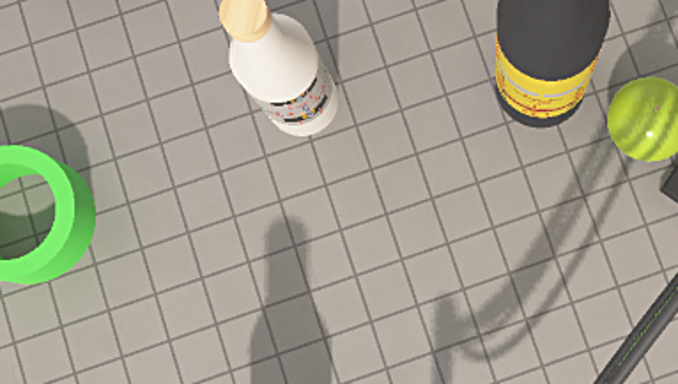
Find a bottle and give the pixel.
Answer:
[549, 30]

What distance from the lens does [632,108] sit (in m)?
0.840

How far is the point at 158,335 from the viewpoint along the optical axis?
3.019 ft

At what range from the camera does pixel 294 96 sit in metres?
0.814

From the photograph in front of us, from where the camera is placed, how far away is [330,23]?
37.17 inches

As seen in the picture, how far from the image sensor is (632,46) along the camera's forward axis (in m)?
0.907
